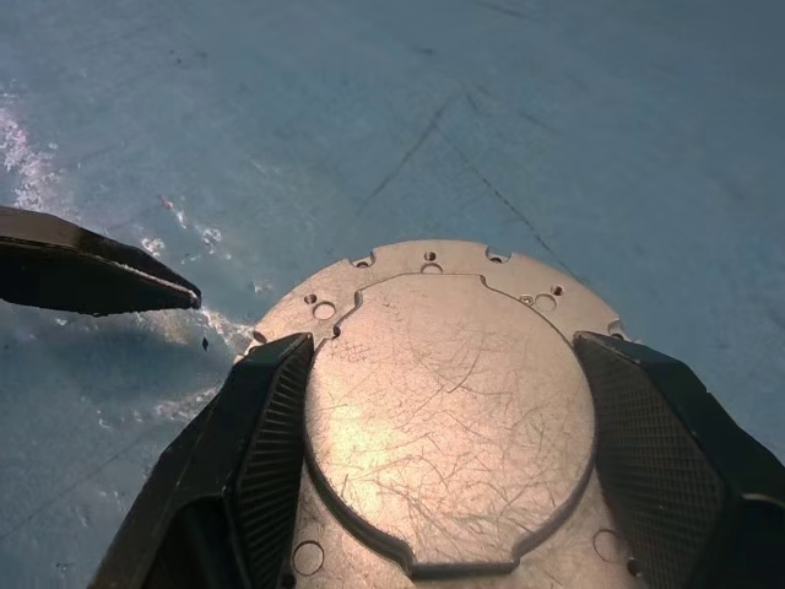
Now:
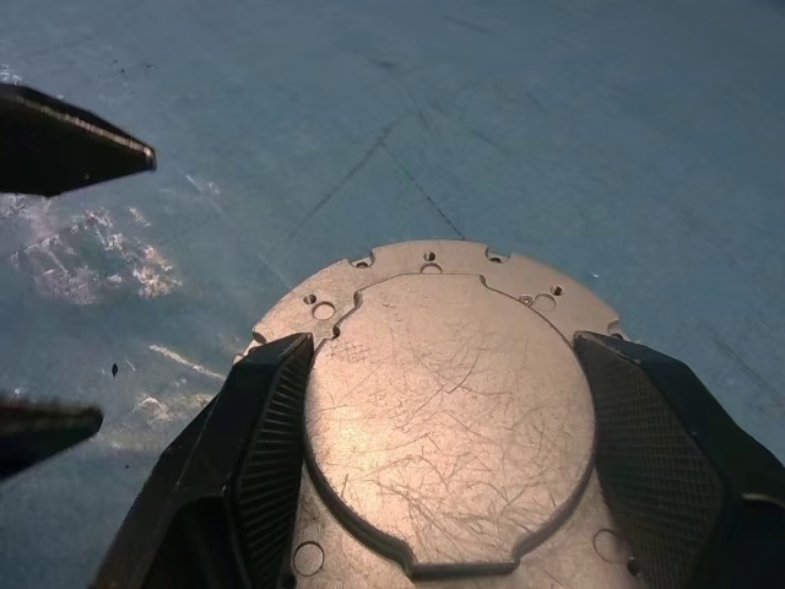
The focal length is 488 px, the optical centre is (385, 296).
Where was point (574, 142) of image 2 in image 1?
[620, 123]
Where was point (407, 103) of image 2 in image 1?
[456, 87]
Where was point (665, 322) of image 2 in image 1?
[720, 294]
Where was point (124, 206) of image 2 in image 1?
[196, 190]
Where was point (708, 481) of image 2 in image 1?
on the gripper
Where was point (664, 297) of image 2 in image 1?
[717, 271]
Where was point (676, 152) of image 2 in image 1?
[721, 131]
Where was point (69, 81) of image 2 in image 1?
[129, 72]
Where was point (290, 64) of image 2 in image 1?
[340, 51]
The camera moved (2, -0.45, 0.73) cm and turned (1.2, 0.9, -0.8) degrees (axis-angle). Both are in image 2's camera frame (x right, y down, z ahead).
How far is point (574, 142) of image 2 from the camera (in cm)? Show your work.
Same point in image 1: (620, 123)
Lens distortion: small
With the camera's turn undone = (620, 123) rotated by (-1.2, -0.9, 0.8) degrees = (611, 139)
Parallax in x = 611 - 574 = 37 px
Pixels from centre = 611 - 385 = 226 px
Depth = (focal length · move right - pixels from centre · move ahead) / parallax = (488 · 2 - 226 · 0.73) / 37 = (976 - 164.98) / 37 = 811.02 / 37 = 21.9 cm
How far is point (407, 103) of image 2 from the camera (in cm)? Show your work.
Same point in image 1: (456, 87)
Lens distortion: small
With the camera's turn undone = (456, 87) rotated by (-1.2, -0.9, 0.8) degrees = (450, 100)
Parallax in x = 450 - 407 = 43 px
Pixels from centre = 450 - 385 = 65 px
Depth = (focal length · move right - pixels from centre · move ahead) / parallax = (488 · 2 - 65 · 0.73) / 43 = (976 - 47.45) / 43 = 928.55 / 43 = 21.6 cm
